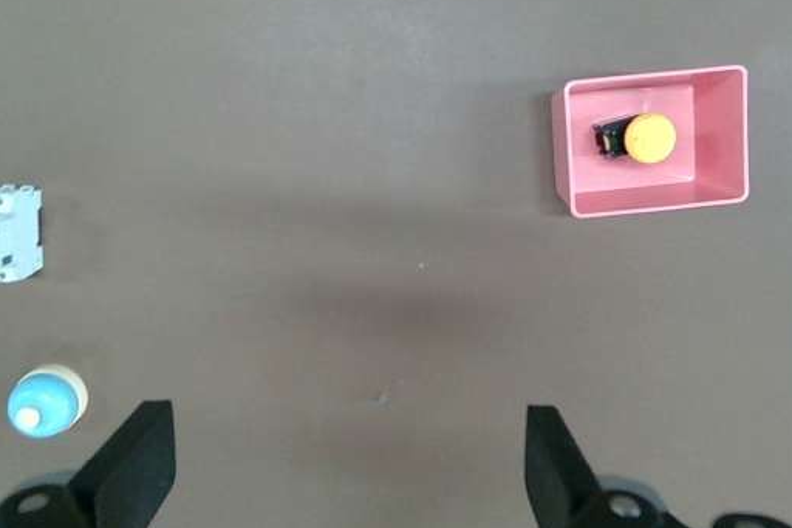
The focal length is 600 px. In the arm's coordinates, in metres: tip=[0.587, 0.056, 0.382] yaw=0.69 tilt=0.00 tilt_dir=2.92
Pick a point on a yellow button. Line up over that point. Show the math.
Yellow button: at (650, 133)
Where the gripper would land: (379, 218)
Error right in the image ≈ 0.210 m
Error up in the image ≈ 0.076 m
Image right, in the arm's axes = (cos(yaw), sin(yaw)) = (cos(0.69), sin(0.69)) = (0.771, 0.637)
Image up, in the arm's axes = (-sin(yaw), cos(yaw)) = (-0.637, 0.771)
Move = error right × image right + error up × image up = 0.210 × (0.771, 0.637) + 0.076 × (-0.637, 0.771) = (0.113, 0.192) m
New position = tip + move = (0.587, 0.056) + (0.113, 0.192) = (0.700, 0.248) m
Distance to move = √(0.113² + 0.192²) = 0.223 m
Lined up before moving (within 0.02 m)? 0.223 ≥ 0.02, so no
